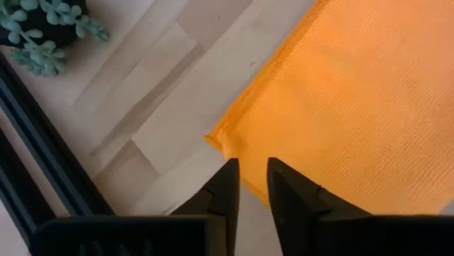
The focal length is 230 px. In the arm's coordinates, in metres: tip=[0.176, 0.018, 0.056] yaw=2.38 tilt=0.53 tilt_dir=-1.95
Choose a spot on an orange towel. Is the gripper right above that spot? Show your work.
Orange towel: at (342, 109)
Spot straight below the gripper: (261, 167)
Error right in the picture ≈ 0.060 m
Error up in the picture ≈ 0.042 m
Picture right, in the arm's axes = (cos(yaw), sin(yaw)) = (cos(2.38), sin(2.38)) = (-0.724, 0.690)
Picture up, in the arm's axes = (-sin(yaw), cos(yaw)) = (-0.690, -0.724)
Move = error right * picture right + error up * picture up = 0.060 * (-0.724, 0.690) + 0.042 * (-0.690, -0.724) = (-0.072, 0.011) m
New position = tip + move = (0.176, 0.018) + (-0.072, 0.011) = (0.104, 0.029) m
Distance to move = sqrt((-0.072)^2 + 0.011^2) = 0.073 m
Lined up (within 0.02 m)? 0.073 >= 0.02, so no
